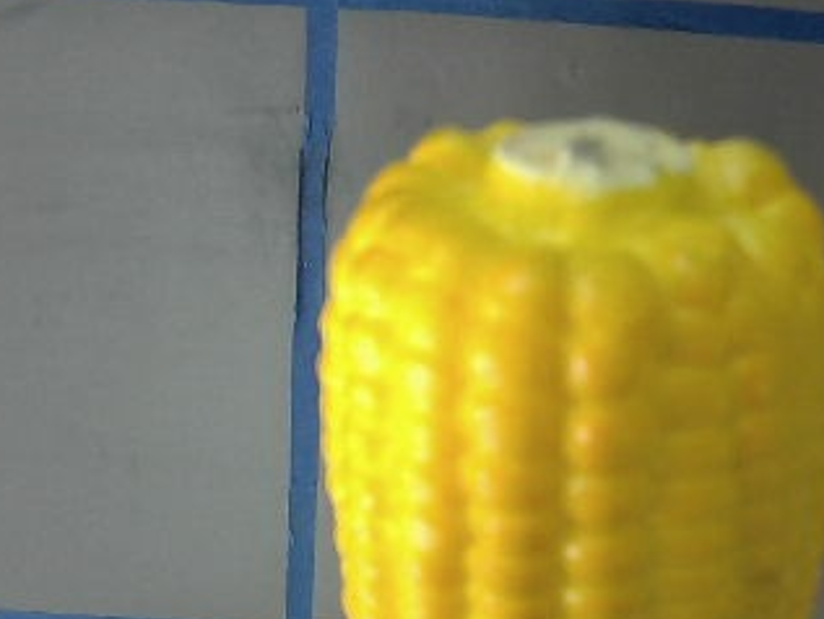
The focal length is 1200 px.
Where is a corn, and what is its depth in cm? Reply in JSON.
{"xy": [580, 370], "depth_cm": 10.3}
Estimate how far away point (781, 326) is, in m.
0.108
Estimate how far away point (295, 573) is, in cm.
45.4
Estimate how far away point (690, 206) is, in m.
0.110
